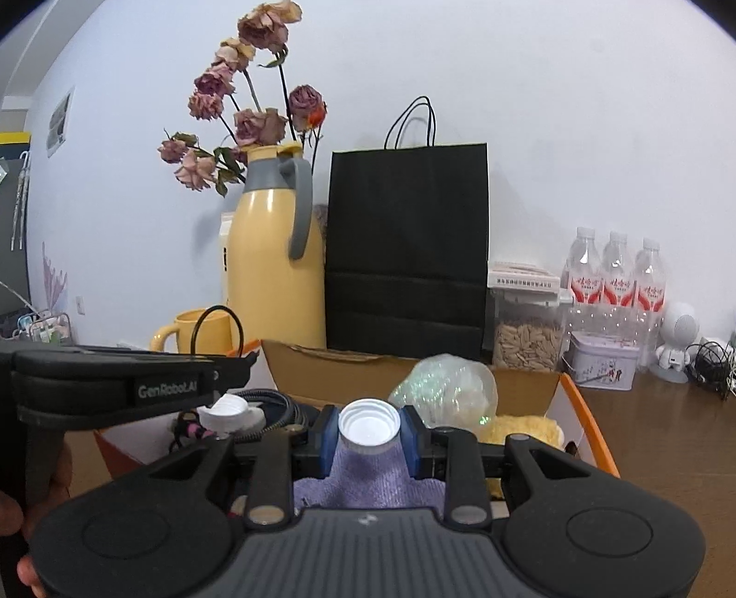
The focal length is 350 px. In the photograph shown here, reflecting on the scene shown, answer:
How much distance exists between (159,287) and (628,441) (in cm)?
111.7

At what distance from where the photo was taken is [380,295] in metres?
0.528

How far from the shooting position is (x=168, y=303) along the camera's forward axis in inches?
35.03

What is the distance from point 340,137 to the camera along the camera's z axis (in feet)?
2.042

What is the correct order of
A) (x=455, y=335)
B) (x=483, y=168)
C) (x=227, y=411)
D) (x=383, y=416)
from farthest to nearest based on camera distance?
(x=455, y=335)
(x=483, y=168)
(x=227, y=411)
(x=383, y=416)

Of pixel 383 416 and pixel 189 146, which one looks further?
pixel 189 146

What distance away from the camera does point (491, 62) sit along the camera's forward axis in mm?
492

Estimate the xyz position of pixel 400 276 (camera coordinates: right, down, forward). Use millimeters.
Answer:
(49, -34, 515)

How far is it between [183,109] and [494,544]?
3.495ft

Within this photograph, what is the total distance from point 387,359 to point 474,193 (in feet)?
0.881

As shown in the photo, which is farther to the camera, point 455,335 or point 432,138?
point 432,138

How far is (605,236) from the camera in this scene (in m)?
0.478

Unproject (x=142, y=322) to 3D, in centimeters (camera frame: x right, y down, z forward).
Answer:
(-74.3, 6.0, 96.2)

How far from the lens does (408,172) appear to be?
19.30 inches

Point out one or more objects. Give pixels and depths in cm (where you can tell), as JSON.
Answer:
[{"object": "coiled cord", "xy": [276, 406]}, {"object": "yellow toy", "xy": [523, 427]}, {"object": "table", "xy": [670, 443]}, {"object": "purple cloth", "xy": [369, 485]}, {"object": "shiny bag", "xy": [443, 392], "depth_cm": 18.9}, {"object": "white cap", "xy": [369, 423], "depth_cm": 13.7}]

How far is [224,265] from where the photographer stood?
54.1 cm

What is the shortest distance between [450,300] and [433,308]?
0.029 meters

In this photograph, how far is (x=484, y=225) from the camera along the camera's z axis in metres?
0.447
